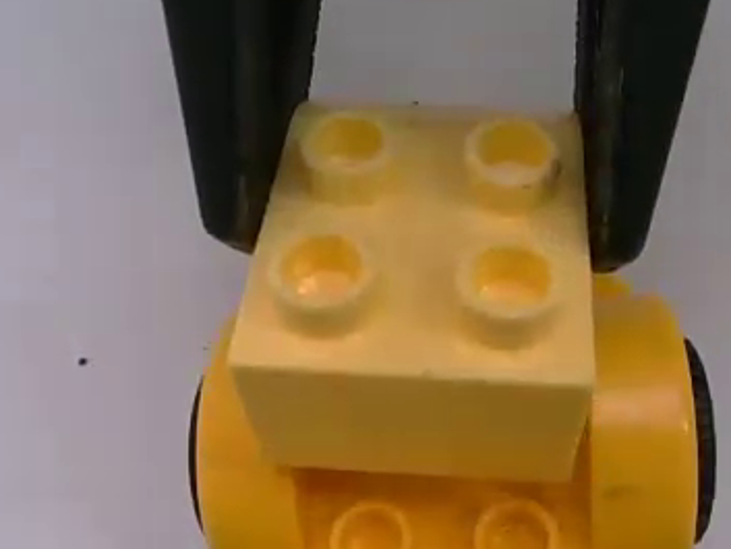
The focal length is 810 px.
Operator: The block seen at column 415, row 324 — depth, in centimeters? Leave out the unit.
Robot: 7.3
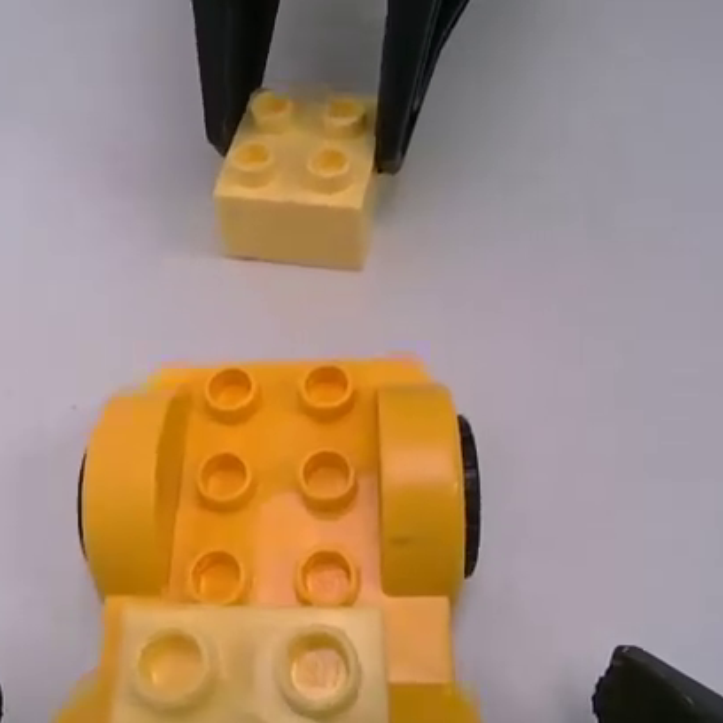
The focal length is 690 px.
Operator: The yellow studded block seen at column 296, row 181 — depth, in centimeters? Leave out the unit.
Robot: 14.5
